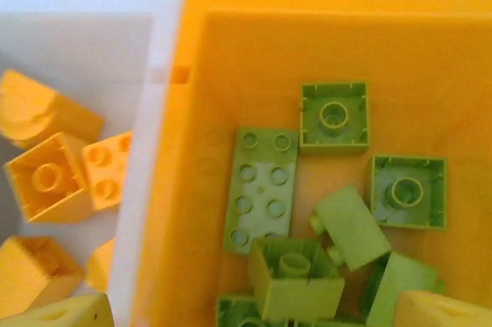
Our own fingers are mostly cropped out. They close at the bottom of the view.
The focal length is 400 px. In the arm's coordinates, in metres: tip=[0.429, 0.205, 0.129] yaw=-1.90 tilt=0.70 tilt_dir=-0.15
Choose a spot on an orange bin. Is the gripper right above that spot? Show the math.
Orange bin: pixel (352, 39)
Spot straight below the gripper: (277, 290)
Offset right in the picture ≈ 0.033 m
Offset up in the picture ≈ 0.092 m
Picture right, in the arm's axes = (cos(yaw), sin(yaw)) = (cos(-1.90), sin(-1.90)) = (-0.323, -0.946)
Picture up, in the arm's axes = (-sin(yaw), cos(yaw)) = (0.946, -0.323)
Move = offset right · picture right + offset up · picture up = 0.033 · (-0.323, -0.946) + 0.092 · (0.946, -0.323) = (0.076, -0.061) m
Target = tip + move = (0.429, 0.205) + (0.076, -0.061) = (0.505, 0.144) m
Distance to move = √(0.076² + (-0.061)²) = 0.097 m
Lined up (within 0.02 m)? 0.097 ≥ 0.02, so no
